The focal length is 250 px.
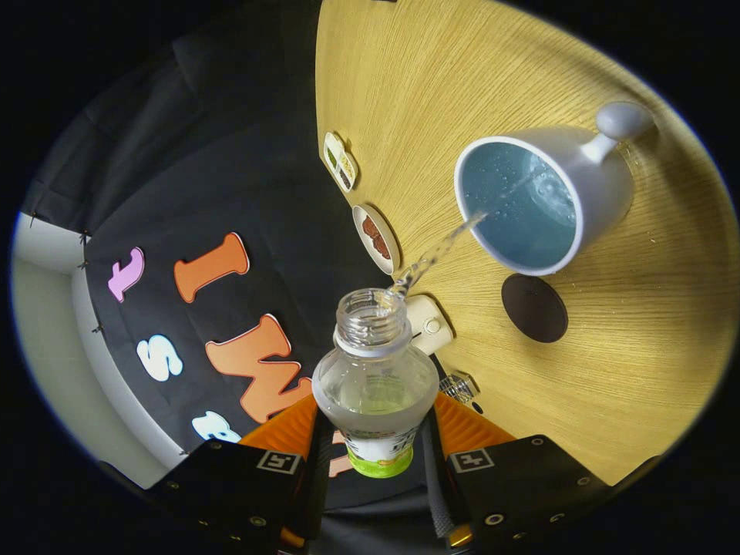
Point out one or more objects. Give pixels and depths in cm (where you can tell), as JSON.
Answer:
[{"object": "knob-ended handle", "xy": [621, 122]}, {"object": "grey cup", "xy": [598, 184]}, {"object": "clear plastic bottle", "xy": [375, 385]}, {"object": "wooden table", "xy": [649, 348]}, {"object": "dark round coaster", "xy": [534, 307], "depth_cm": 27.8}, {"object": "small rectangular tag", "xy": [340, 162], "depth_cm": 55.4}]

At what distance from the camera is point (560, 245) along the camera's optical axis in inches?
5.36

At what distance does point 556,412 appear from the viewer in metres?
0.296

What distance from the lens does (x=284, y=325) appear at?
2.434ft

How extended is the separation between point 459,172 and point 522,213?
66mm

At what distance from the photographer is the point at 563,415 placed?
27.7 cm

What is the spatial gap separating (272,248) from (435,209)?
0.581m

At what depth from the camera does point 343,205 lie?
81.1cm

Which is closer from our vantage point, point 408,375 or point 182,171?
point 408,375

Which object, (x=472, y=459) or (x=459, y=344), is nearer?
(x=472, y=459)

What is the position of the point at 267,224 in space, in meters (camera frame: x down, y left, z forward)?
(-0.206, 0.343, 0.787)

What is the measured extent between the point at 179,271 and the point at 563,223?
40.96 inches

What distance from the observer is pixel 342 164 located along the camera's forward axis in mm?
547

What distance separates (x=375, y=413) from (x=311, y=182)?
34.55 inches

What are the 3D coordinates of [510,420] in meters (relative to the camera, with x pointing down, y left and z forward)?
(0.423, -0.365, 0.478)

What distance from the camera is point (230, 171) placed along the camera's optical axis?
2.632 feet

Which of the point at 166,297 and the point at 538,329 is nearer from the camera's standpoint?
the point at 538,329

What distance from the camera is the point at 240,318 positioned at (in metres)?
0.734
